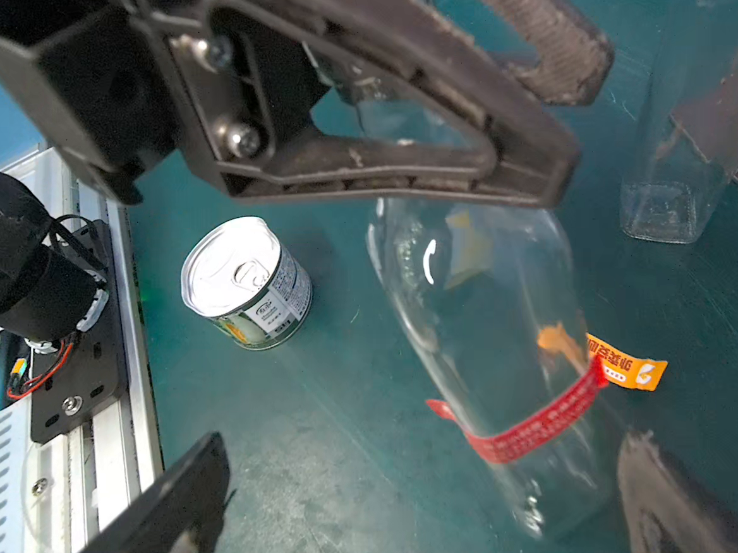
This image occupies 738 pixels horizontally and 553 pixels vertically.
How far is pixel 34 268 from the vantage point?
1.197ft

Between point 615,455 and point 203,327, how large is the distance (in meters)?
0.329

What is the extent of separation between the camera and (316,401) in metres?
0.331

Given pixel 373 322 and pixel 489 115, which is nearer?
pixel 489 115

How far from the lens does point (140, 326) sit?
0.423 m

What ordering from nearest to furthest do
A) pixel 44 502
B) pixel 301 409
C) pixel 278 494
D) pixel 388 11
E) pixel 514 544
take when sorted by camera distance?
pixel 388 11
pixel 514 544
pixel 278 494
pixel 301 409
pixel 44 502

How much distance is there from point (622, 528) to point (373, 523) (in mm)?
143

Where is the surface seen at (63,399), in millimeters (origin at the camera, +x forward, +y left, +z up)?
(387, 244, -90)

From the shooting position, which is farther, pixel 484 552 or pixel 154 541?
pixel 484 552

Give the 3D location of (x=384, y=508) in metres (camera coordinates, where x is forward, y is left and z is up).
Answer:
(0.284, -0.012, -0.133)

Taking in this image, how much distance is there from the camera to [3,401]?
419 mm

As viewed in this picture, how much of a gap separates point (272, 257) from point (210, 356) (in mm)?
108

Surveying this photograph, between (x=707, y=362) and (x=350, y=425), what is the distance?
0.240m

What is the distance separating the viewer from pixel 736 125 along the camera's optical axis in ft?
0.673

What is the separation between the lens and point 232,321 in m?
0.323

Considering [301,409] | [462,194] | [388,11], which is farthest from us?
[301,409]

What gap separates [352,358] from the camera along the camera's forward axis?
13.31 inches

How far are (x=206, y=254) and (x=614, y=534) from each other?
323mm

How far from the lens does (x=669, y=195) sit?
26.3 cm

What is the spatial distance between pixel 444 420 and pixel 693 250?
218 millimetres

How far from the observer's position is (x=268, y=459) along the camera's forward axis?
322 mm

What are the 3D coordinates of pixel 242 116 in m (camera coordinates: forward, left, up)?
(0.108, 0.032, 0.038)

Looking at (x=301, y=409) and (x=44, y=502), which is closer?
(x=301, y=409)
